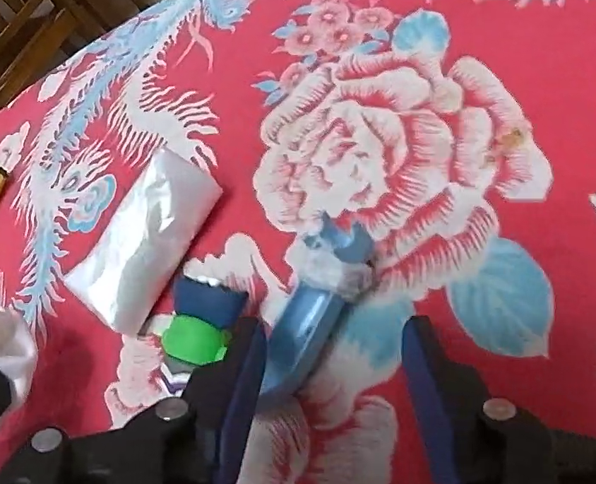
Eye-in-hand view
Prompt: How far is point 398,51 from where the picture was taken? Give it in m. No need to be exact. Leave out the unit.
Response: 0.18

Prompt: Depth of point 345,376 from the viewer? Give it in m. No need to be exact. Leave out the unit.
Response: 0.13

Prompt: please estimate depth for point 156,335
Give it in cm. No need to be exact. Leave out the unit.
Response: 17

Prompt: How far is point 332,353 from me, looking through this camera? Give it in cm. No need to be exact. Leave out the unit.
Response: 14

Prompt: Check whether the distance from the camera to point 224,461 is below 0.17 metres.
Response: yes

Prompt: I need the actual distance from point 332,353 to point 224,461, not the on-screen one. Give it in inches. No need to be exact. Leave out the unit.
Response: 3

